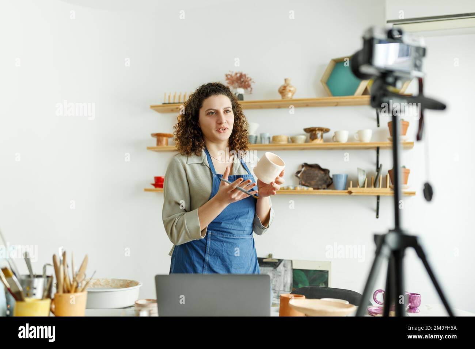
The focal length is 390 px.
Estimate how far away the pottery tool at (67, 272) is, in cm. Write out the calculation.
Edges: (65, 251), (67, 293)
Real span parallel to the image plane ≈ 10.9 cm
Span in the image = sqrt((67 - 65)^2 + (293 - 251)^2) = 42 px
Distance = focal length * real span / span in the image = 390 * 10.9 / 42 = 101.2 cm
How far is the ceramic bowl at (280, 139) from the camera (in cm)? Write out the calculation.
Edges: (271, 139), (288, 139)
Real span parallel to the image plane ≈ 13.0 cm
Span in the image = 288 - 271 = 17 px
Distance = focal length * real span / span in the image = 390 * 13.0 / 17 = 298.2 cm
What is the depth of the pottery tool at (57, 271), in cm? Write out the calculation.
Edges: (57, 255), (60, 293)
Real span parallel to the image plane ≈ 9.8 cm
Span in the image = sqrt((60 - 57)^2 + (293 - 255)^2) = 38 px
Distance = focal length * real span / span in the image = 390 * 9.8 / 38 = 100.6 cm
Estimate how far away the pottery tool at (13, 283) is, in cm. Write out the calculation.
Edges: (2, 267), (22, 301)
Real span parallel to the image plane ≈ 9.6 cm
Span in the image = sqrt((22 - 2)^2 + (301 - 267)^2) = 39 px
Distance = focal length * real span / span in the image = 390 * 9.6 / 39 = 96.0 cm
